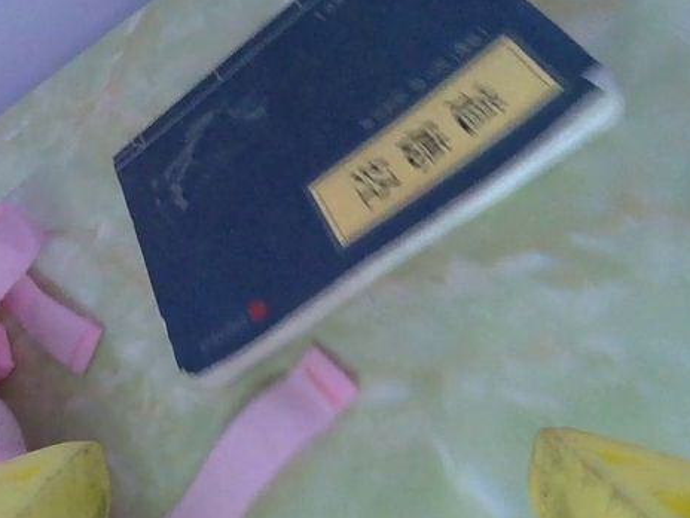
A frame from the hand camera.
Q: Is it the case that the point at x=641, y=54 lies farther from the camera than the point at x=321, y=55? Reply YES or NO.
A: NO
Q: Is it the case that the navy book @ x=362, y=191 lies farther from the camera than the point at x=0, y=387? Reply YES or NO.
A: NO
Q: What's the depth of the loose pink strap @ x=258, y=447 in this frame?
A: About 9.0 inches from the camera.
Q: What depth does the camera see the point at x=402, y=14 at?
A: It's roughly 9.1 inches from the lens.
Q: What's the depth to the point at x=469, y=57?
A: The camera is 8.4 inches from the point at x=469, y=57.
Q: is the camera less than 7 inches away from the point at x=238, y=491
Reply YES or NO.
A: NO
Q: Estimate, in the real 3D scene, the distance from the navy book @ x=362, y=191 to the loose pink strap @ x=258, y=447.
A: approx 4.2 inches
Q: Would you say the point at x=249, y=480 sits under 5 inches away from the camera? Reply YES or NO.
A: NO
